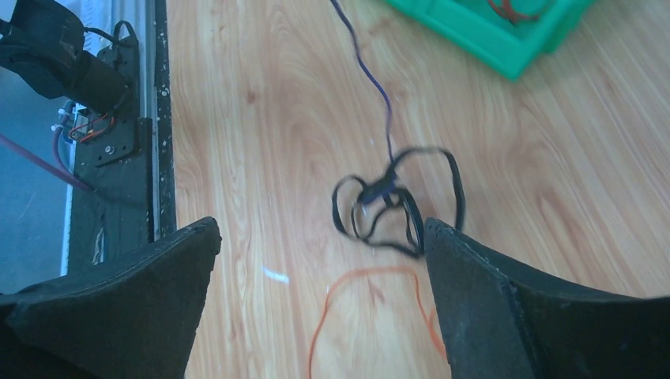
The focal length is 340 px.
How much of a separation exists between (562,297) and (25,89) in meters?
0.755

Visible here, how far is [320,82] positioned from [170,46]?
25.5 centimetres

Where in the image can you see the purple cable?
[371, 78]

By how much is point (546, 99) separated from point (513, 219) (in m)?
0.115

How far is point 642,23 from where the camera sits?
292 mm

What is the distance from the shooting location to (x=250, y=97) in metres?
0.405

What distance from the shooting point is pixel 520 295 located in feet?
0.233

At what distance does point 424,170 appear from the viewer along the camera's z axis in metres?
0.313

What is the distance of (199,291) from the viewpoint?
129 millimetres

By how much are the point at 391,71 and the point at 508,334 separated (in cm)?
32.0

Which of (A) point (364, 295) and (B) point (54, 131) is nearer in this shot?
(A) point (364, 295)

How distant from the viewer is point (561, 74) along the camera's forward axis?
0.985 feet

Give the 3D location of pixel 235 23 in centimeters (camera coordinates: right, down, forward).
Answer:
(-13.0, -22.0, 45.1)

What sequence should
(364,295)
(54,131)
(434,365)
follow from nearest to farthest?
(434,365) < (364,295) < (54,131)

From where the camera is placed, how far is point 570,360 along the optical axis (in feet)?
0.193

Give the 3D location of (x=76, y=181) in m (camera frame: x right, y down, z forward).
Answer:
(-0.330, -0.007, 0.433)

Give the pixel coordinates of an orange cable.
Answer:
[372, 270]

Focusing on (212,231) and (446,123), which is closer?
(212,231)

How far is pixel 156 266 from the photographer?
99mm
